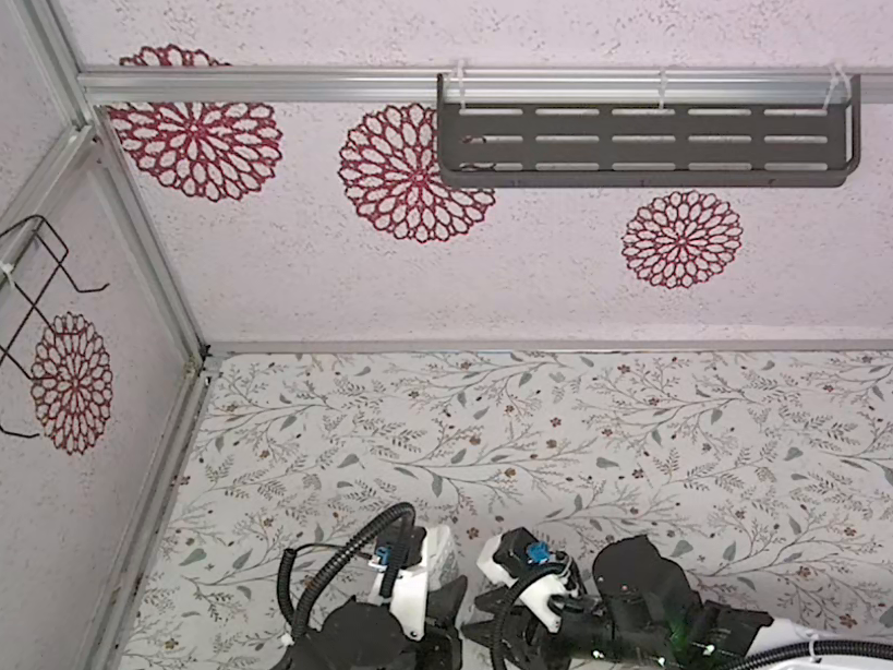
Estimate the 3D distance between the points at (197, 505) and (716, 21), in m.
0.87
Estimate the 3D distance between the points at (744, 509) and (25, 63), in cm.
98.4
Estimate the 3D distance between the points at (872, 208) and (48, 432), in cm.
107.1
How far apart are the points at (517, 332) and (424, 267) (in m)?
0.18
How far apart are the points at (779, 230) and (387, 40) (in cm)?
57.4
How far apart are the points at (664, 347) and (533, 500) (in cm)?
36.2
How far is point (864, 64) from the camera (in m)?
0.95
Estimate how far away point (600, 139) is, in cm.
95.3
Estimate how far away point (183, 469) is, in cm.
110.9
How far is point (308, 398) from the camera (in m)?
1.18
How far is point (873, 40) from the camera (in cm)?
92.8
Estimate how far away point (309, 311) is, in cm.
122.8
